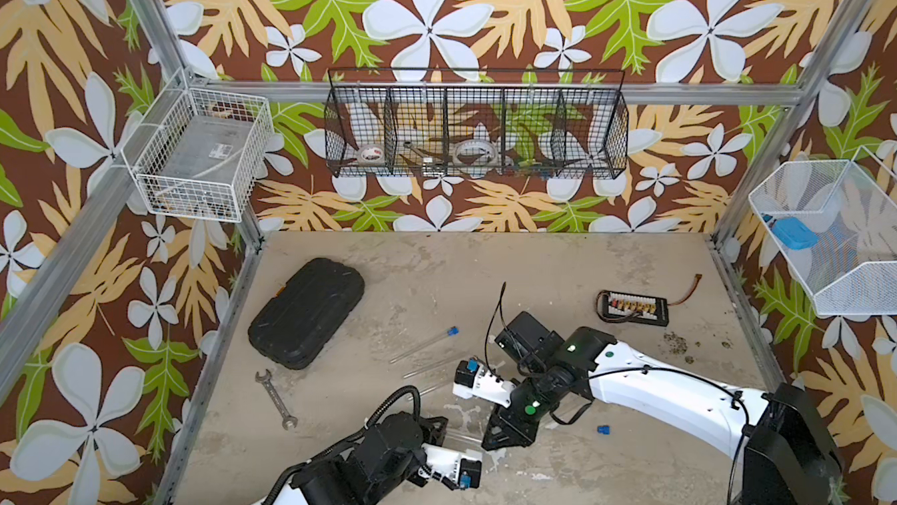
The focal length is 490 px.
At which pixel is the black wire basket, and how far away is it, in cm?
(525, 124), 99.8 cm
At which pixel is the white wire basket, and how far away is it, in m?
(201, 155), 0.873 m
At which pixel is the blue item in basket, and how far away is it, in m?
(796, 235), 0.868 m
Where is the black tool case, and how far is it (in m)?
(307, 313), 1.005 m
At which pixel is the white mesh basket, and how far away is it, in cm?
(826, 218), 89.9 cm
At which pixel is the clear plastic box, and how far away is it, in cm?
(210, 149), 87.5 cm
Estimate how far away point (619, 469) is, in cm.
87.4
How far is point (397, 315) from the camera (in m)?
1.08
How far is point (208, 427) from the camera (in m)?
0.92
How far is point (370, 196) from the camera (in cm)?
118.5
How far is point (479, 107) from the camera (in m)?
0.96
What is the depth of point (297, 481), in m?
0.58
